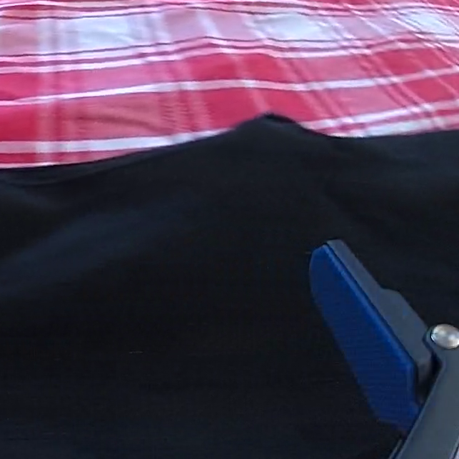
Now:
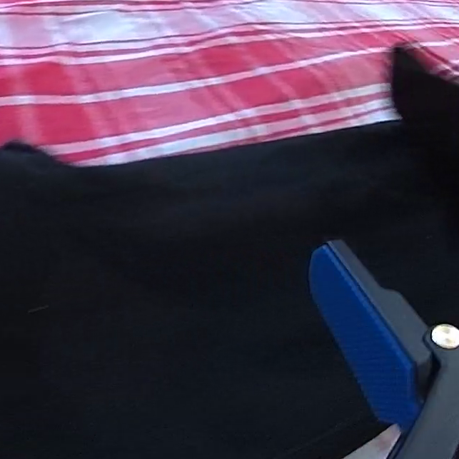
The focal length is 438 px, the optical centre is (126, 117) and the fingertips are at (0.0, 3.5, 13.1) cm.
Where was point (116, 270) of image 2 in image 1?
[367, 224]
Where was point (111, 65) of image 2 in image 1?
[310, 60]
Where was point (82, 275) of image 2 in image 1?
[345, 227]
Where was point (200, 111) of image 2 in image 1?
[391, 103]
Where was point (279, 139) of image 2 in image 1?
[455, 129]
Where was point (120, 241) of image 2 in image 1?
[368, 200]
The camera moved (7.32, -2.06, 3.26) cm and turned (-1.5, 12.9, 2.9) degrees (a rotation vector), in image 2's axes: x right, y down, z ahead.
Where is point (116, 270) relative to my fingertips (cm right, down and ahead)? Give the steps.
Same point in image 1: (367, 224)
Lens distortion: too large to triangulate
Depth ≈ 16.1 cm
Right of the camera ≈ -0.4 cm
Down from the camera ≈ 5.9 cm
Offset = (right, down, depth) − fingertips = (-0.4, 5.9, 16.1) − (0.0, 3.5, 13.1) = (-0.4, 2.4, 3.0) cm
Between the fingers? no
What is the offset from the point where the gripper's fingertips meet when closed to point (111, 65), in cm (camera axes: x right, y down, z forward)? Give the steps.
Same point in image 1: (310, 60)
Lens distortion: too large to triangulate
Depth ≈ 28.6 cm
Right of the camera = (x − centre x) × depth / focal length = (111 − 126) × 28.6 / 438 = -1.0 cm
Down from the camera = (y − centre y) × depth / focal length = (65 − 117) × 28.6 / 438 = -3.4 cm
Offset = (right, down, depth) − fingertips = (-1.0, -3.4, 28.6) − (0.0, 3.5, 13.1) = (-1.0, -6.9, 15.5) cm
Between the fingers? no
